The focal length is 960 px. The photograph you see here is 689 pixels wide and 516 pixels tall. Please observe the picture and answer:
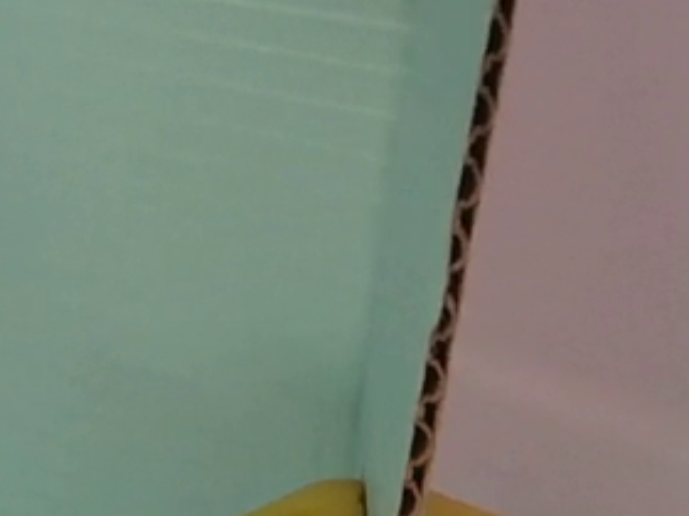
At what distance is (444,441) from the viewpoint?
0.32m

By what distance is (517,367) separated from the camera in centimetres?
32.1

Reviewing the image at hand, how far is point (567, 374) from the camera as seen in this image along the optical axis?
316mm

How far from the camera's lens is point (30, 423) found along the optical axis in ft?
0.41

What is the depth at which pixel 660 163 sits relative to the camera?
34.1cm

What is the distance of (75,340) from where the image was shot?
0.12 m

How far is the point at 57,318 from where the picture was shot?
119 millimetres

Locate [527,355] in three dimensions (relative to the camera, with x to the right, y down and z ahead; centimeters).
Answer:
(6.1, 3.2, 32.3)

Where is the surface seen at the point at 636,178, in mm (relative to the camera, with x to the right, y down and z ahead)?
(105, -29, 341)

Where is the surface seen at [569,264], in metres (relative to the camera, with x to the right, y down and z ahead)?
(0.078, 0.002, 0.333)

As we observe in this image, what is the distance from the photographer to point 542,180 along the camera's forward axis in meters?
0.35

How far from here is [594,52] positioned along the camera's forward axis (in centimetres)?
37.1
